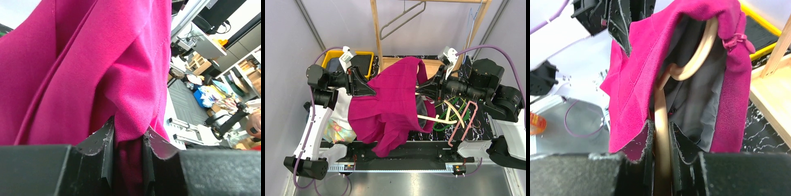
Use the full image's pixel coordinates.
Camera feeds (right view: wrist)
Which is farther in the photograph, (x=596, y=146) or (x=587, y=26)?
(x=596, y=146)

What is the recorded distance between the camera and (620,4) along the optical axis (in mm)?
253

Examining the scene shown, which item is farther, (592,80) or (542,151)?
(592,80)

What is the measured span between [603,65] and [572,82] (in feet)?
1.329

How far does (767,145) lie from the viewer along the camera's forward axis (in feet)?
1.828

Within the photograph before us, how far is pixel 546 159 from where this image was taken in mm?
34

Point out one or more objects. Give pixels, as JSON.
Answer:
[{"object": "hanger", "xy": [701, 54]}]

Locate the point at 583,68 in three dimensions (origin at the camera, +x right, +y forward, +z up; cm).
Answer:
(-38.6, 84.6, 14.8)

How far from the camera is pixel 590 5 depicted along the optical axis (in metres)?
0.318

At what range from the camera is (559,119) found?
0.807m

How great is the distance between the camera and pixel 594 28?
0.359 meters

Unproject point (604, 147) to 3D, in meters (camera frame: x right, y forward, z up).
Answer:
(-0.228, 0.685, -0.201)

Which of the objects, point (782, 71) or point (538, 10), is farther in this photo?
point (782, 71)

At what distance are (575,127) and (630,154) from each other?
2.589 feet

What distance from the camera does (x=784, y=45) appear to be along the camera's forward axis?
0.536 meters

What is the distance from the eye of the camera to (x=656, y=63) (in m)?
0.130

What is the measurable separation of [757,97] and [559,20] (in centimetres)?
64.1
